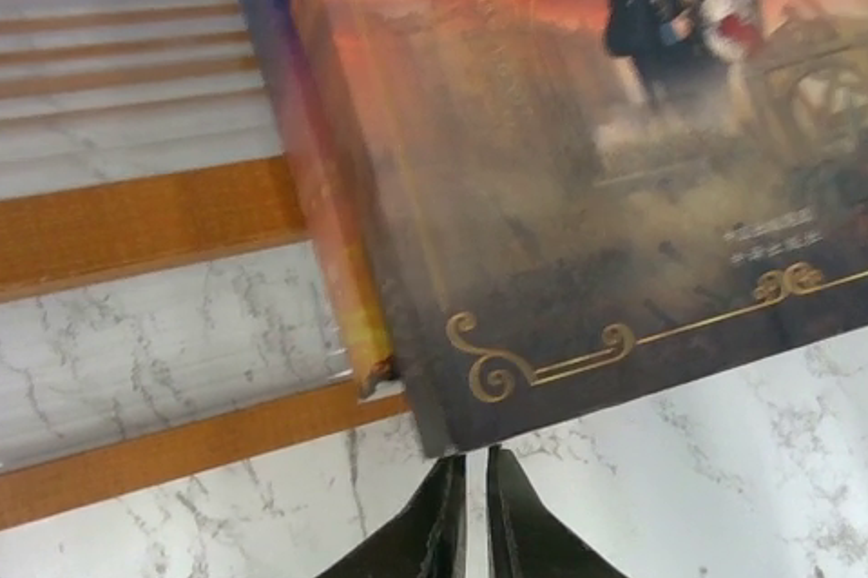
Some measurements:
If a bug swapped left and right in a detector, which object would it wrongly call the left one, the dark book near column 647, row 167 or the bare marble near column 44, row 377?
the dark book
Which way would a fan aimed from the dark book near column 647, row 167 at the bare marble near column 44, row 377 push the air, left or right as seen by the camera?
left
